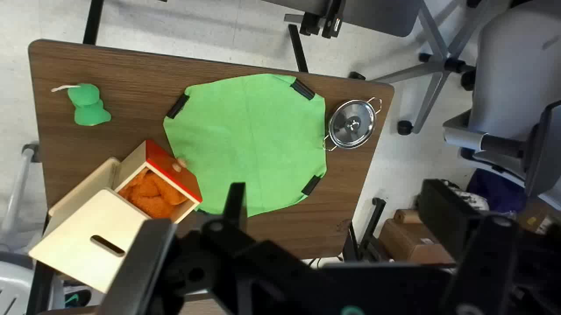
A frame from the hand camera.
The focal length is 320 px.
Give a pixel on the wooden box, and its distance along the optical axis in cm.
x=97, y=227, 48.0 centimetres
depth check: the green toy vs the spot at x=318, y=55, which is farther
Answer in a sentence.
It's the spot at x=318, y=55.
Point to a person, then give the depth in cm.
I'd need a view that shows the person, and this one doesn't.
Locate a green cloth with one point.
x=249, y=145
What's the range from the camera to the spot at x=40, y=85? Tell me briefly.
Roughly 47.6 centimetres.
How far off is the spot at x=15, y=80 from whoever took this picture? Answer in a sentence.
That's 108.2 centimetres.
